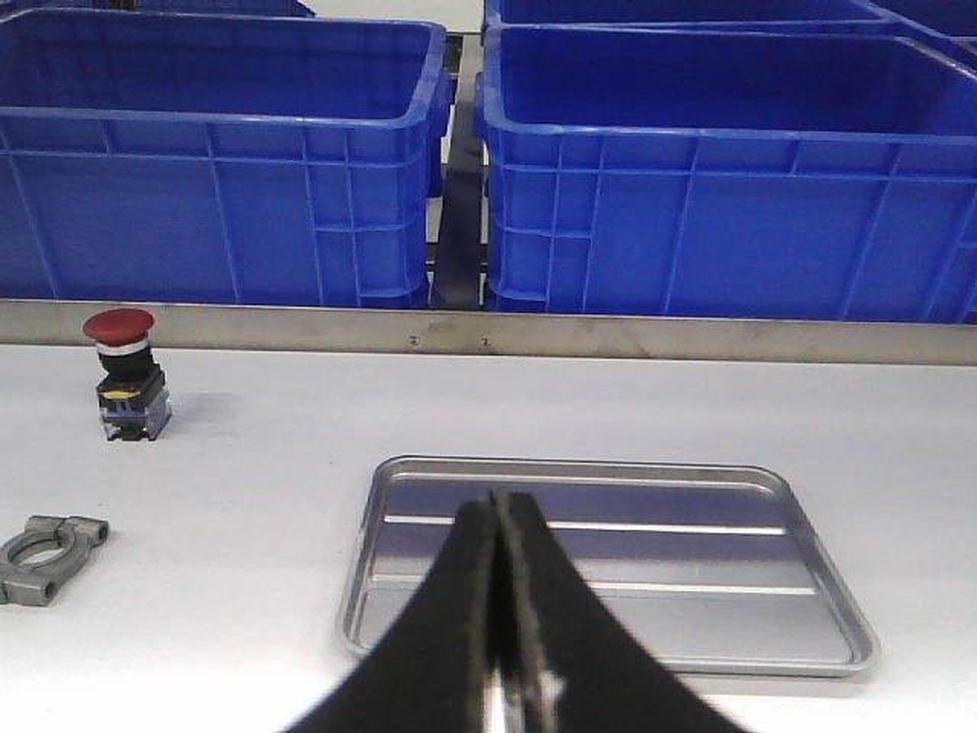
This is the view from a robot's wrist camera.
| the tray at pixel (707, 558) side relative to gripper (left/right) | Right |
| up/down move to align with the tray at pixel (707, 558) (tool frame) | 6 in down |
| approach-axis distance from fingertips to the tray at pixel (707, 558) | 9 in |
